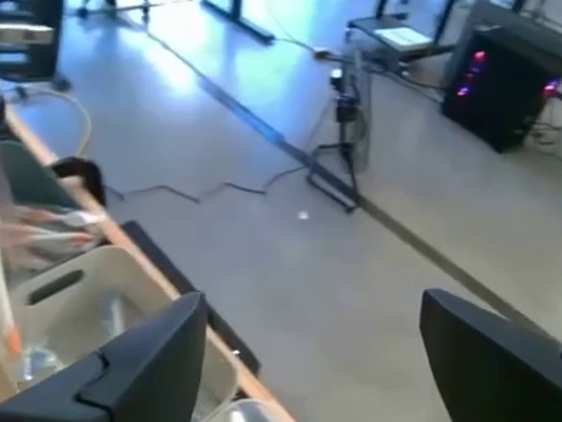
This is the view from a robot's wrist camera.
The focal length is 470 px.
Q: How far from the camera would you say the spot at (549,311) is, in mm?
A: ~1754 mm
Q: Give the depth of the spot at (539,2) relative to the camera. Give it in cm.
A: ~292.0 cm
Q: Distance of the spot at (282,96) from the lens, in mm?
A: ~2573 mm
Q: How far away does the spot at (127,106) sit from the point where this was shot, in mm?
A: ~2255 mm
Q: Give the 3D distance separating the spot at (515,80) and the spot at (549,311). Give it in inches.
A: ~48.7 in
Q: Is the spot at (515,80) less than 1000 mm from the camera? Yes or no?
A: no
